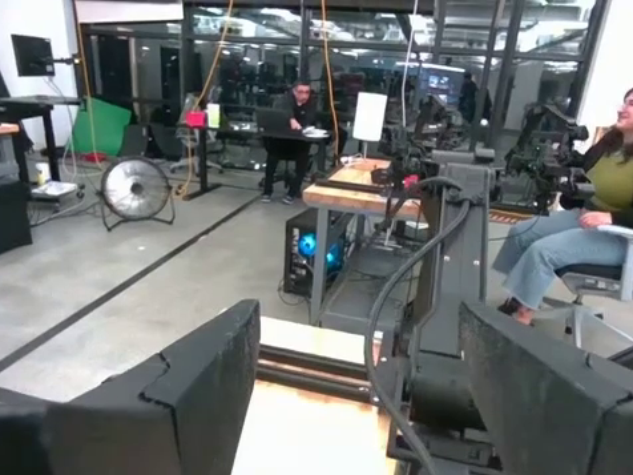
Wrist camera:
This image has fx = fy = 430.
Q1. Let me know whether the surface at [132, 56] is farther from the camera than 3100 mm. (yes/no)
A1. yes

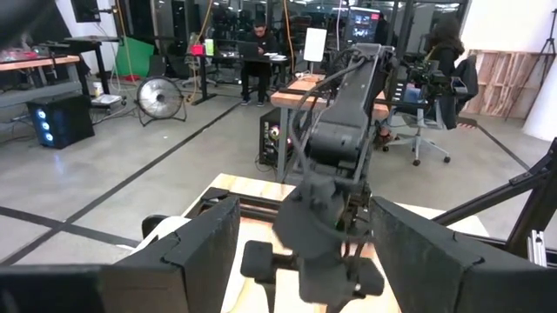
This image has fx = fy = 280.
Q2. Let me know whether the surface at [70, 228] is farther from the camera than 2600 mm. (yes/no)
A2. no

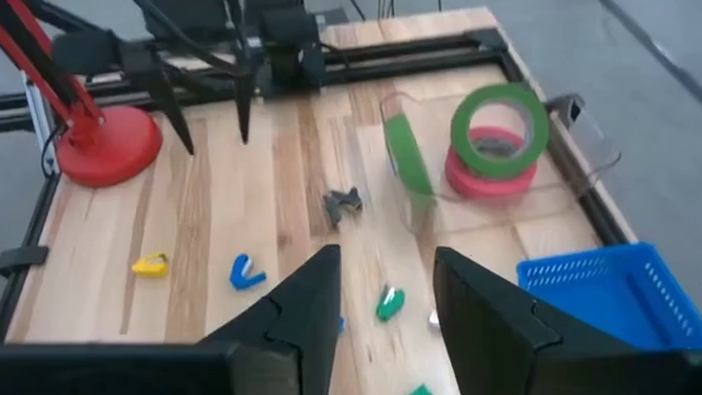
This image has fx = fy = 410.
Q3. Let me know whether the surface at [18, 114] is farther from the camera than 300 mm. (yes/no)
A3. yes

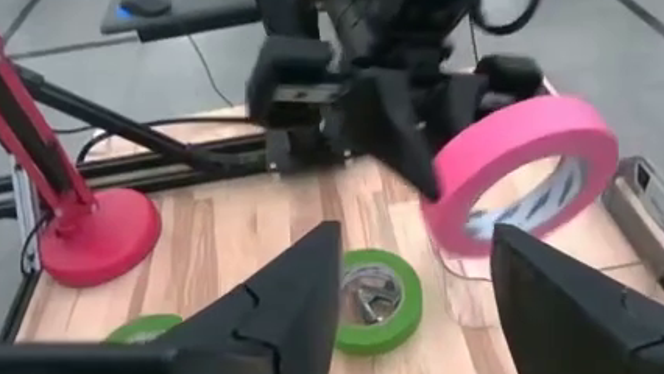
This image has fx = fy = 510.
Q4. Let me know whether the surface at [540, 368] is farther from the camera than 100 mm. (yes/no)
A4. no

